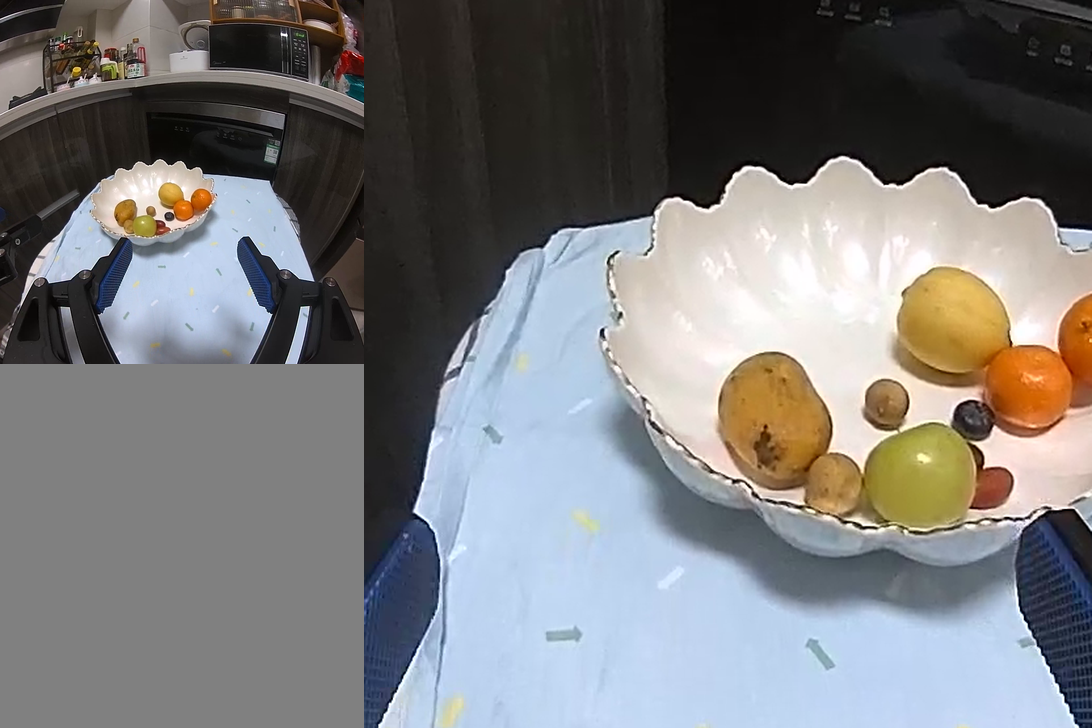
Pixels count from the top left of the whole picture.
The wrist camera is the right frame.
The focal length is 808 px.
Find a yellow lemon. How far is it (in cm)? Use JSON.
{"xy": [951, 320], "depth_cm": 39.1}
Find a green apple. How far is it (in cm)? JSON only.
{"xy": [918, 474], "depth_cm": 31.4}
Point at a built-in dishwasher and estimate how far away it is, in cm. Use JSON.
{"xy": [987, 64], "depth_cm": 63.0}
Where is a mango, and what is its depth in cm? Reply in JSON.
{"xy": [774, 419], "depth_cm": 34.3}
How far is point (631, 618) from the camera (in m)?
0.303
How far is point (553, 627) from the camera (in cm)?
29.6
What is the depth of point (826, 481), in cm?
33.0
